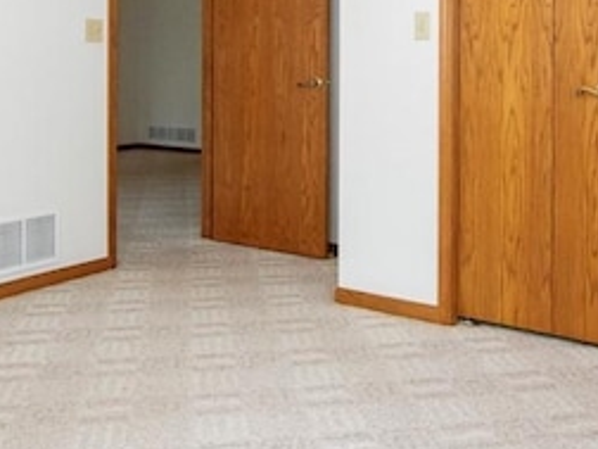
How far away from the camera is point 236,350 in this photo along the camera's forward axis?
9.26 ft

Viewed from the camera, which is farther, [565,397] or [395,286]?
[395,286]

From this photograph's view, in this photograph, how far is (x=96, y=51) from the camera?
3684mm

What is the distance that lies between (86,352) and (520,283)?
1.51 meters

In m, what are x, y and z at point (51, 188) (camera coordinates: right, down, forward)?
(-1.07, -0.16, 3.58)

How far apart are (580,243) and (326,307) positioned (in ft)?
3.31

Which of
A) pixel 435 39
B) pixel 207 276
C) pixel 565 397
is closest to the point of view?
pixel 565 397

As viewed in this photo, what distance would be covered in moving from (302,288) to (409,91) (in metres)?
1.00

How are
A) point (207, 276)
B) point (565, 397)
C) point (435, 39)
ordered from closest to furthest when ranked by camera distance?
point (565, 397), point (435, 39), point (207, 276)

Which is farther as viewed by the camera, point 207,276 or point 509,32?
point 207,276

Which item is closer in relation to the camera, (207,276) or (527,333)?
(527,333)

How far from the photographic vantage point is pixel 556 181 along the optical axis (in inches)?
111

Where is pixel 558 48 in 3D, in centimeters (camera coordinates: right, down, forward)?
(88, -60, 275)

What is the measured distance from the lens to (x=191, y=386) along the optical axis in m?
2.51

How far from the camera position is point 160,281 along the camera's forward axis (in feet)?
12.1

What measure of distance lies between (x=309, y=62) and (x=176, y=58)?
5762 millimetres

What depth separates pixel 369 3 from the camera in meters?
3.13

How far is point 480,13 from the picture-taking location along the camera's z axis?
290cm

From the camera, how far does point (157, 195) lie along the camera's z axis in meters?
6.14

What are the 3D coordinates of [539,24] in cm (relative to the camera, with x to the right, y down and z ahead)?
(83, -69, 277)

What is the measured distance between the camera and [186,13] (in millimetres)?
9292

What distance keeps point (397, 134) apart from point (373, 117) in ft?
0.41

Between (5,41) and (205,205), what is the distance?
1579 mm
